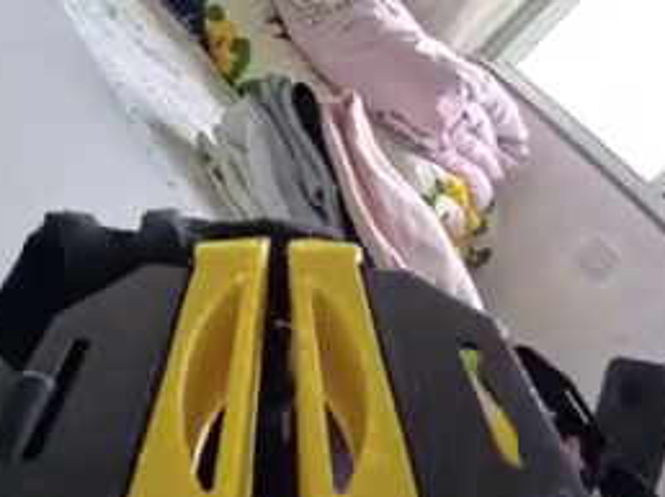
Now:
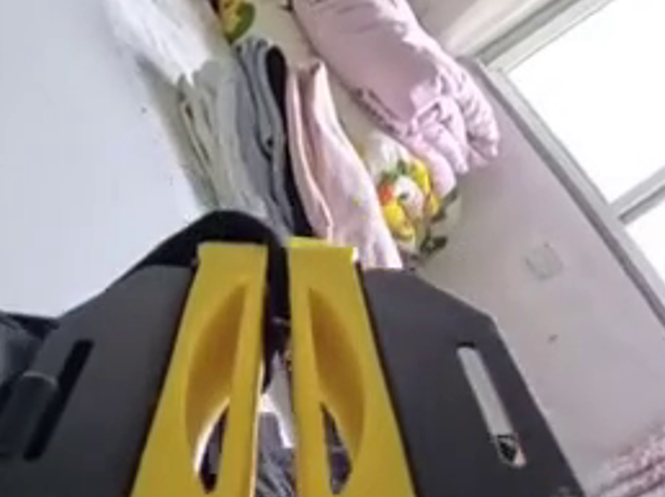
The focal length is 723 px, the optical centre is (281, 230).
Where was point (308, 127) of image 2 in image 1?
[357, 169]
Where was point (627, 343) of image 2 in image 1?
out of view
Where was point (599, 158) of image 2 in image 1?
[628, 140]
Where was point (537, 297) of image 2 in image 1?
[597, 296]
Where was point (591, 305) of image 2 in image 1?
[652, 294]
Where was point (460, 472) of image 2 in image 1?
on the gripper
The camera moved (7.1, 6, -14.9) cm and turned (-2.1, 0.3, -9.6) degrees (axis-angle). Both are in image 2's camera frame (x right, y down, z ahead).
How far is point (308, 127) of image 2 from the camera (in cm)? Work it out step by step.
In image 1: (357, 169)
Lens distortion: small
With the camera's turn undone = (357, 169) rotated by (2.1, -0.3, 9.6) degrees = (365, 156)
Parallax in x = 365 - 308 = 57 px
Pixels from centre = 365 - 281 = 84 px
Depth = (focal length * move right - pixels from centre * move ahead) / parallax = (723 * 7.1 - 84 * (-14.9)) / 57 = (5133.3 - (-1251.6)) / 57 = 6384.9 / 57 = 112.0 cm
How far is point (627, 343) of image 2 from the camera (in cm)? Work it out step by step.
In image 1: out of view, so can't triangulate
Estimated depth ~ 198.3 cm
